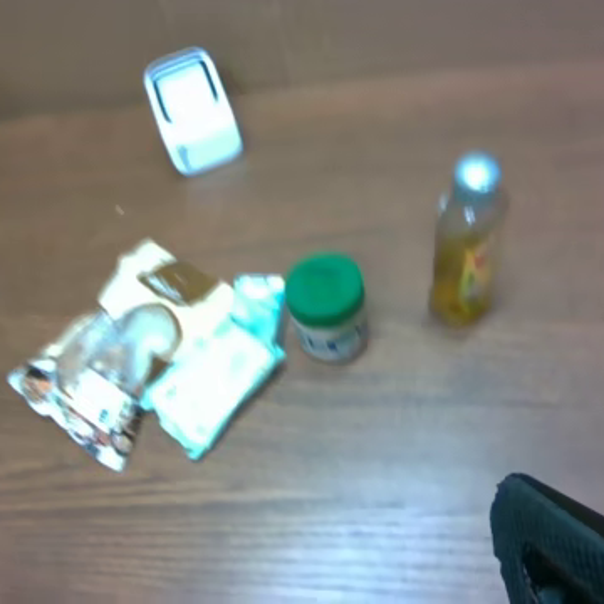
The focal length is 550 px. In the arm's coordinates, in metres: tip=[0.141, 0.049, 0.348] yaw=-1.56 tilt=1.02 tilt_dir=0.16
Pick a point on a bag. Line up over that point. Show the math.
Bag: at (119, 363)
Spot straight below the gripper: below the image
Offset right in the image ≈ -0.200 m
Offset up in the image ≈ 0.212 m
Image right, in the arm's axes = (cos(yaw), sin(yaw)) = (cos(-1.56), sin(-1.56)) = (0.011, -1.000)
Image up, in the arm's axes = (-sin(yaw), cos(yaw)) = (1.000, 0.011)
Move = offset right × image right + offset up × image up = -0.200 × (0.011, -1.000) + 0.212 × (1.000, 0.011) = (0.210, 0.202) m
Goal = tip + move = (0.141, 0.049) + (0.210, 0.202) = (0.351, 0.251) m
Length of the move = √(0.210² + 0.202²) = 0.291 m
Already lined up (within 0.02 m)? 0.291 ≥ 0.02, so no
